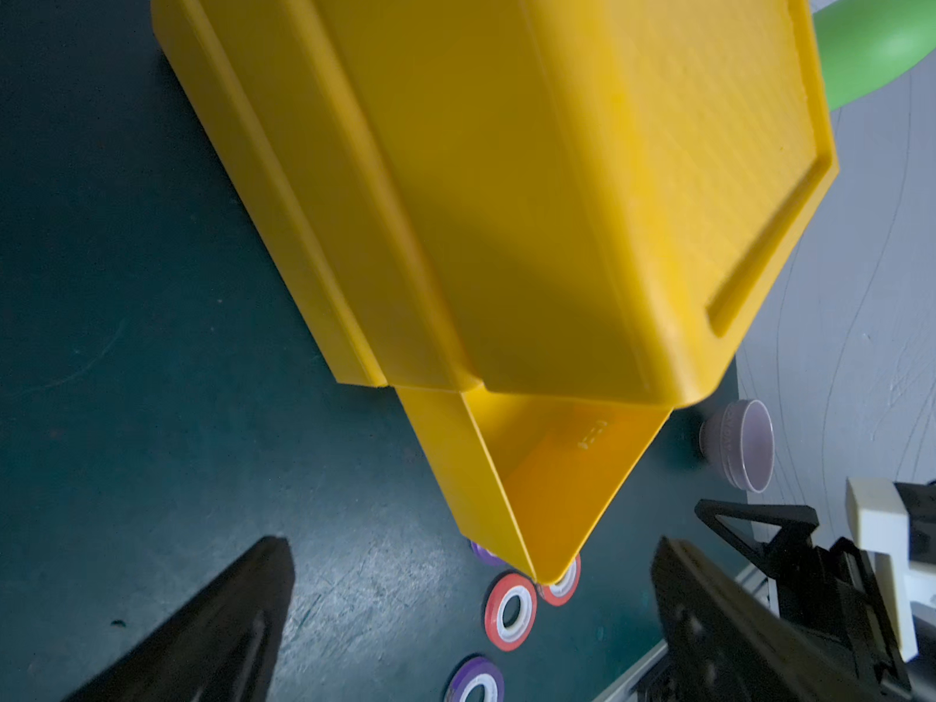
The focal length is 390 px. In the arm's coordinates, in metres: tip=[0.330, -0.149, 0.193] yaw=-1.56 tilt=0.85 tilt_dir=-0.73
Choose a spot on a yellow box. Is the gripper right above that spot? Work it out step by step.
Yellow box: pixel (533, 183)
Spot straight below the gripper: (295, 461)
Offset right in the image: about -0.005 m, ignoring height (the point only appears right of the landing spot because of the viewpoint)
Offset up in the image: about 0.079 m
Image right, in the arm's axes = (cos(yaw), sin(yaw)) = (cos(-1.56), sin(-1.56)) = (0.011, -1.000)
Image up, in the arm's axes = (-sin(yaw), cos(yaw)) = (1.000, 0.011)
Move = offset right * image right + offset up * image up = -0.005 * (0.011, -1.000) + 0.079 * (1.000, 0.011) = (0.079, 0.006) m
Target = tip + move = (0.330, -0.149) + (0.079, 0.006) = (0.409, -0.143) m
Length of the move = sqrt(0.079^2 + 0.006^2) = 0.079 m
Lined up (within 0.02 m)? 0.079 >= 0.02, so no
